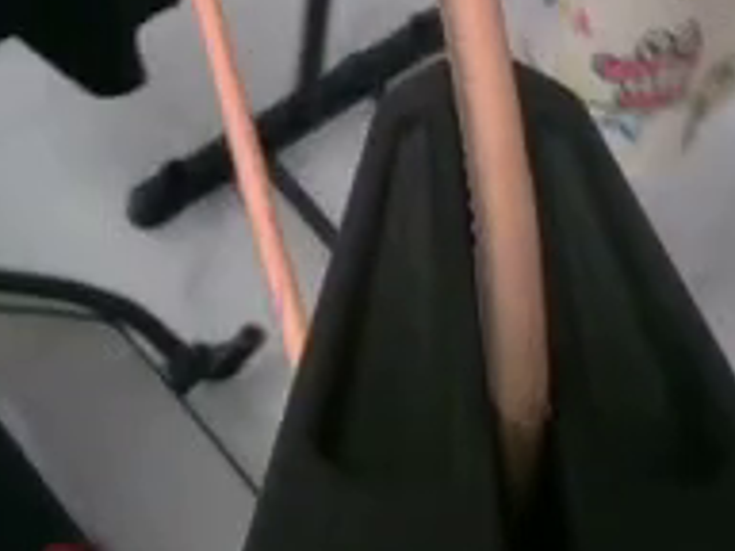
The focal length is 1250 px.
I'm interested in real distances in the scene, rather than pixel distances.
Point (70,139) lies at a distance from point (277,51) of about 0.23 m.
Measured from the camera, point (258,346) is 1.14 m away.
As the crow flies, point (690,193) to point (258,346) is 0.47 m.
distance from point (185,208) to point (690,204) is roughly 0.51 m
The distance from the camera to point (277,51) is 1.30 m.
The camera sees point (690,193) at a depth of 1.28 m.
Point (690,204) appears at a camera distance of 1.27 m.
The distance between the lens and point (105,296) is 1.18 m.
